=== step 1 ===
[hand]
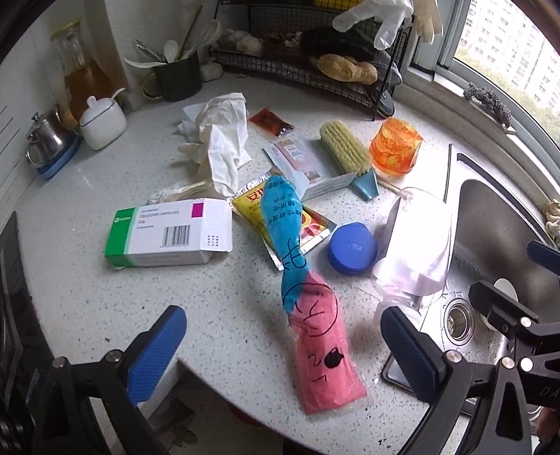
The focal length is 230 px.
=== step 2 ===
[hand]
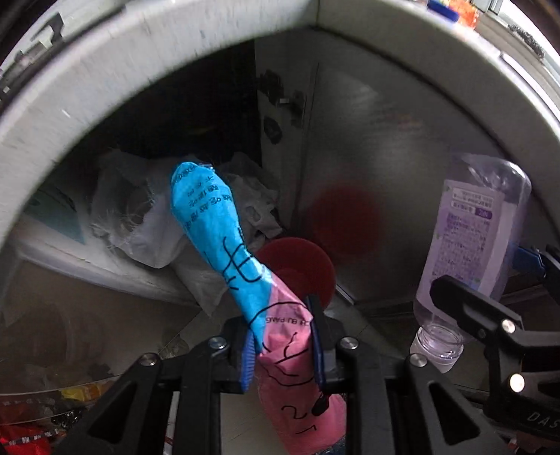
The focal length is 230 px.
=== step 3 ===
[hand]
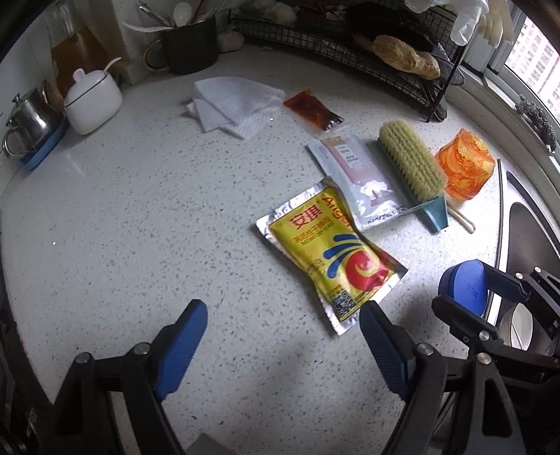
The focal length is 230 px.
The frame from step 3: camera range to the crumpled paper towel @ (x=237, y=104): 22.4 cm
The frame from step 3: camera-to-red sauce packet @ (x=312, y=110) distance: 22.7 cm
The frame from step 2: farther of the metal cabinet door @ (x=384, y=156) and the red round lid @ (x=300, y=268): The red round lid
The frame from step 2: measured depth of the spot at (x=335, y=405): 8.6 cm
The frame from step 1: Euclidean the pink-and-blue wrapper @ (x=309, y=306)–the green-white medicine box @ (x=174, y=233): 13.4 cm
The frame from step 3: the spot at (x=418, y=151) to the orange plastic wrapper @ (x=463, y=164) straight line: 4.9 cm
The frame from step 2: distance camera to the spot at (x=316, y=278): 65.1 cm
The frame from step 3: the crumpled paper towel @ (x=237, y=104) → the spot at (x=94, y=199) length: 18.6 cm
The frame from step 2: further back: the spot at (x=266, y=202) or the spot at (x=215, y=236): The spot at (x=266, y=202)
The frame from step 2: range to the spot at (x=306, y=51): 19.3 cm
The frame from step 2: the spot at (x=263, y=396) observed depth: 8.6 cm
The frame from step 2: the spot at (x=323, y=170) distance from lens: 35.5 cm
